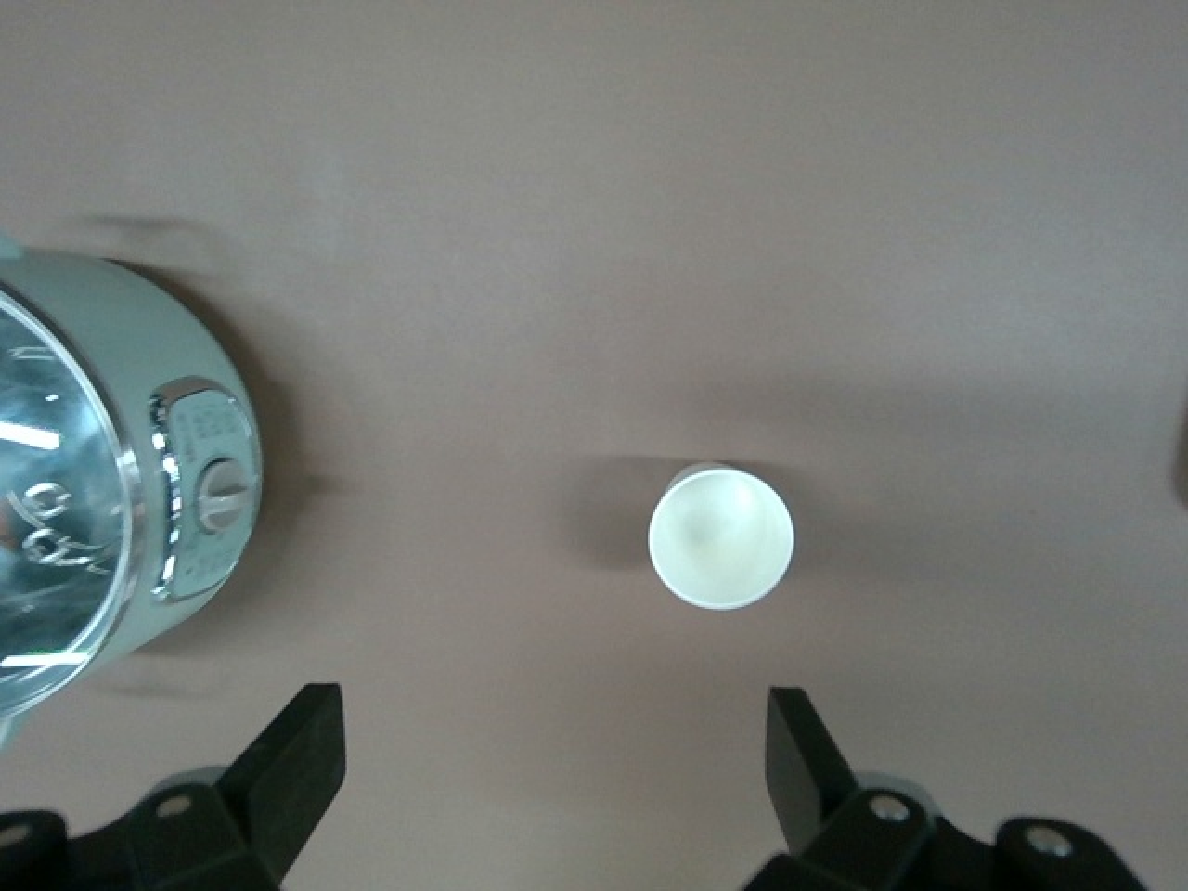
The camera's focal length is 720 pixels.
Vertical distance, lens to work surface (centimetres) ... 45.6
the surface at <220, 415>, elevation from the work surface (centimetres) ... 7.0
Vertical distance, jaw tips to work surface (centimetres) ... 30.6
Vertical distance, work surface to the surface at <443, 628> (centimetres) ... 0.0
